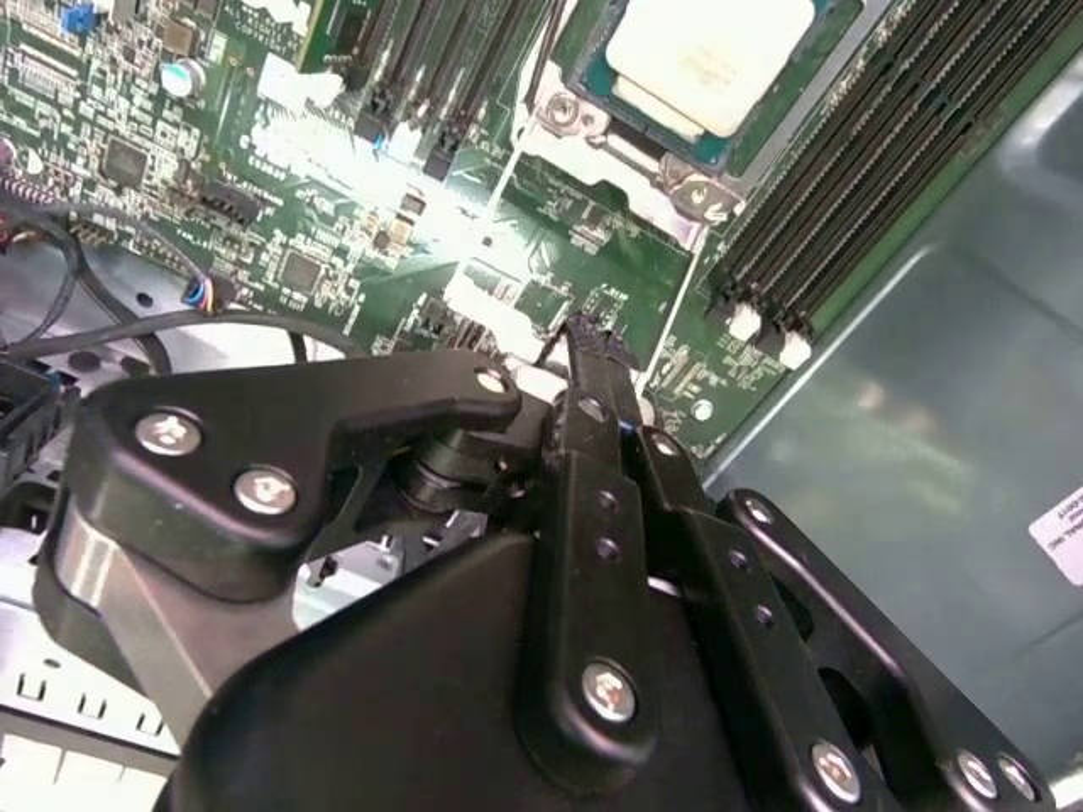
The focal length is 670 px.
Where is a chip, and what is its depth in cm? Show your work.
Location: (126, 161)
Endpoints: (104, 157), (145, 170)
Size in pixels = sqrt((145 - 104)^2 + (170 - 157)^2) = 43 px
Real size ≈ 1.2 cm
Distance from the camera = focal length * real size / size in pixels = 670 * 1.2 / 43 = 18.7 cm
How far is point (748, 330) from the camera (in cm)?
20.8
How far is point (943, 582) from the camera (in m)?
0.151
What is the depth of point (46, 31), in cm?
18.1
